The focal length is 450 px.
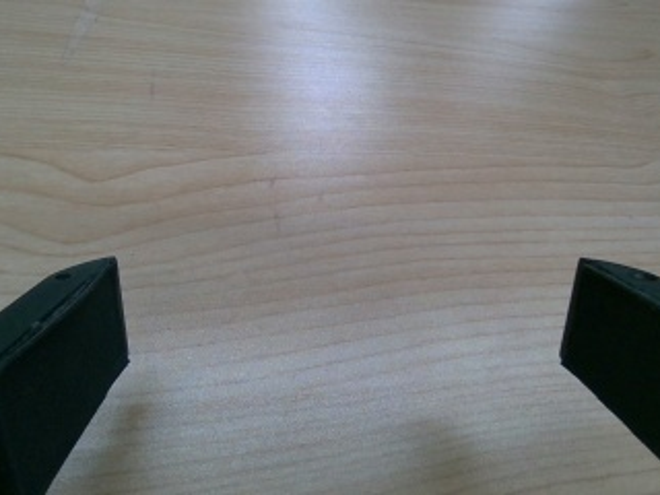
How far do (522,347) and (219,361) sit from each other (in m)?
0.085

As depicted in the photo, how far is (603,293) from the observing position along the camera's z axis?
84 mm

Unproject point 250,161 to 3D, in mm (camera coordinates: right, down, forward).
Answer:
(-28, -30, 156)

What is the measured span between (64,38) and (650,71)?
29.4 cm

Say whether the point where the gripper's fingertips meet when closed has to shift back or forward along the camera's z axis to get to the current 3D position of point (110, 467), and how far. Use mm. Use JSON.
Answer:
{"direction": "back", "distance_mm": 21}

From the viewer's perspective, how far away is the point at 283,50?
0.664 feet

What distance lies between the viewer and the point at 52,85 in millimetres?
161

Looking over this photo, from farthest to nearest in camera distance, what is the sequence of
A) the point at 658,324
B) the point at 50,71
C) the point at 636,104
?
the point at 636,104 → the point at 50,71 → the point at 658,324

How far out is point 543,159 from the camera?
18.7 cm

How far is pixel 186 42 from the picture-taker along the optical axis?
7.60 inches

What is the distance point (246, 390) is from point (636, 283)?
0.275ft

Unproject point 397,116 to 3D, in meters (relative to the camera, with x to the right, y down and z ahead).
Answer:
(0.027, -0.054, 0.186)

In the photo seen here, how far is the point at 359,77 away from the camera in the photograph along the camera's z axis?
0.653 ft

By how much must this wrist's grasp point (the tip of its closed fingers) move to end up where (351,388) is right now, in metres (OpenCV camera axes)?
(0.003, 0.028, 0.000)

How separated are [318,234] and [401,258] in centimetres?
2.7

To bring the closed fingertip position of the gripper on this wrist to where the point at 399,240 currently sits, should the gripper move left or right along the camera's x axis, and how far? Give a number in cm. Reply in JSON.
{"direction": "right", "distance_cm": 1.9}

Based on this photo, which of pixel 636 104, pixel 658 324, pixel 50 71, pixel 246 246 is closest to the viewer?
pixel 658 324

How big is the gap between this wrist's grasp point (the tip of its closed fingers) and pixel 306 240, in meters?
0.029

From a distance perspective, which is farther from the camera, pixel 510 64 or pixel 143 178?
pixel 510 64

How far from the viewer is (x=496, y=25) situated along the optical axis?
0.835 ft

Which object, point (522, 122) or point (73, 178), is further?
point (522, 122)

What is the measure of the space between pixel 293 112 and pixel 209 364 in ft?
0.350

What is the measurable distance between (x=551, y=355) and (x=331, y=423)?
2.68 inches

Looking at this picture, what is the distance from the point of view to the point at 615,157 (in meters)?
0.196

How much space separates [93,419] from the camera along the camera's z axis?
98 millimetres

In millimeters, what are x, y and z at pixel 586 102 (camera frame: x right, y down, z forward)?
(122, -70, 221)
